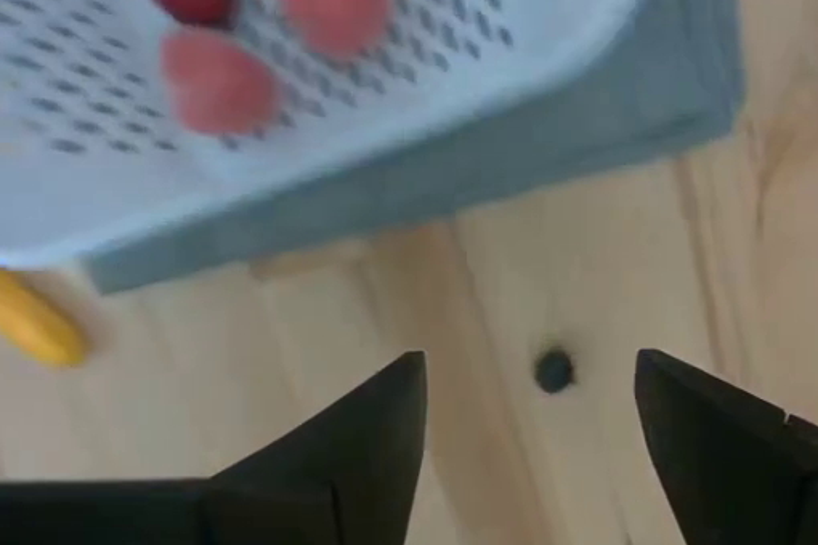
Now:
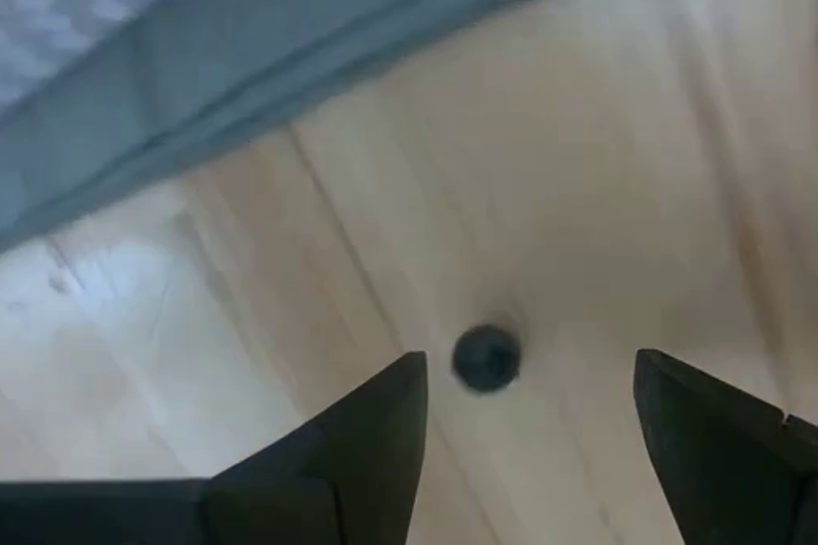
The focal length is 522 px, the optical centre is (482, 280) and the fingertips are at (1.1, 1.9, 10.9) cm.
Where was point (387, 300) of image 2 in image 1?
[492, 325]
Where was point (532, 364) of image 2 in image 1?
[584, 371]
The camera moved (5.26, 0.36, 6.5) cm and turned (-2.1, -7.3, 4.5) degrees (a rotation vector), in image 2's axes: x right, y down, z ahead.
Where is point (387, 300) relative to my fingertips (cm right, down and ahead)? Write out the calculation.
Same point in image 1: (492, 325)
Lens distortion: small
Corrected for the turn = (492, 325) rotated by (2.1, 7.3, -4.5) degrees = (562, 303)
Parallax in x = 562 - 387 = 175 px
Pixels from centre = 562 - 482 = 80 px
Depth = (focal length · move right - pixels from centre · move ahead) / parallax = (522 · 5.26 - 80 · 6.5) / 175 = (2745.72 - 520) / 175 = 2225.72 / 175 = 12.7 cm
Right of the camera = (x - centre x) · depth / focal length = (387 - 482) · 12.7 / 522 = -2.3 cm
Down from the camera = (y - centre y) · depth / focal length = (300 - 280) · 12.7 / 522 = 0.5 cm
Offset = (right, down, depth) - fingertips = (-2.3, 0.5, 12.7) - (1.1, 1.9, 10.9) = (-3.4, -1.4, 1.8) cm
If I closed now, would that point be between the fingertips? no
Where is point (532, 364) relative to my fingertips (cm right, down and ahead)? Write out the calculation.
Same point in image 1: (584, 371)
Lens distortion: small
Corrected for the turn = (584, 371) rotated by (2.1, 7.3, -4.5) degrees = (661, 343)
Parallax in x = 661 - 532 = 129 px
Pixels from centre = 661 - 482 = 179 px
Depth = (focal length · move right - pixels from centre · move ahead) / parallax = (522 · 5.26 - 179 · 6.5) / 129 = (2745.72 - 1163.5) / 129 = 1582.22 / 129 = 12.3 cm
Right of the camera = (x - centre x) · depth / focal length = (532 - 482) · 12.3 / 522 = 1.2 cm
Down from the camera = (y - centre y) · depth / focal length = (364 - 280) · 12.3 / 522 = 2.0 cm
Offset = (right, down, depth) - fingertips = (1.2, 2.0, 12.3) - (1.1, 1.9, 10.9) = (0.1, 0.1, 1.4) cm
If I closed now, would that point be between the fingertips? maybe
